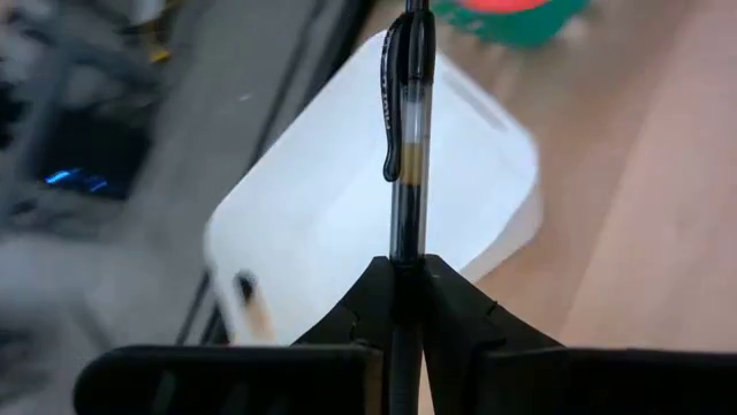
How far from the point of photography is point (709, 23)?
200mm

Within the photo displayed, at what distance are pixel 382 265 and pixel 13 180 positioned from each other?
3423 millimetres

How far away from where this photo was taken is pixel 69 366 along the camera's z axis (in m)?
2.474

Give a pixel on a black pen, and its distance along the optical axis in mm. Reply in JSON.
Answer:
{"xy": [405, 138], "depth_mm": 96}

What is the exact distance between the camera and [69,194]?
2647 mm

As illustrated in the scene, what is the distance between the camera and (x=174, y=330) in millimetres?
1993

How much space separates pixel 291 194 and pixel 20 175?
322.6 cm

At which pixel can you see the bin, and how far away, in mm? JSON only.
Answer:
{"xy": [346, 196], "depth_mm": 309}

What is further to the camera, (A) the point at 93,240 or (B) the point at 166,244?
(A) the point at 93,240

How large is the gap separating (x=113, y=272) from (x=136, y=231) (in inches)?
13.20

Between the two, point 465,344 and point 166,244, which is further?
point 166,244

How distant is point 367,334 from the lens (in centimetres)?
6.3

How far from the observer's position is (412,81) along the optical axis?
0.308 feet

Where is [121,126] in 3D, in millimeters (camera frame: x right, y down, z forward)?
(-1847, -631, 2726)

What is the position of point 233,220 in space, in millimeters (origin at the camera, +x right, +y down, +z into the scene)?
(-100, 6, 268)

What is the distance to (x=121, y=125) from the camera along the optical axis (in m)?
2.736

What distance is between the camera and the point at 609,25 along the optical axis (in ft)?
0.748

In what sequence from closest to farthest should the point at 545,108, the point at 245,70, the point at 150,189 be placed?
the point at 545,108 < the point at 245,70 < the point at 150,189

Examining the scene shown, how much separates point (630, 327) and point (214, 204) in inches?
82.77
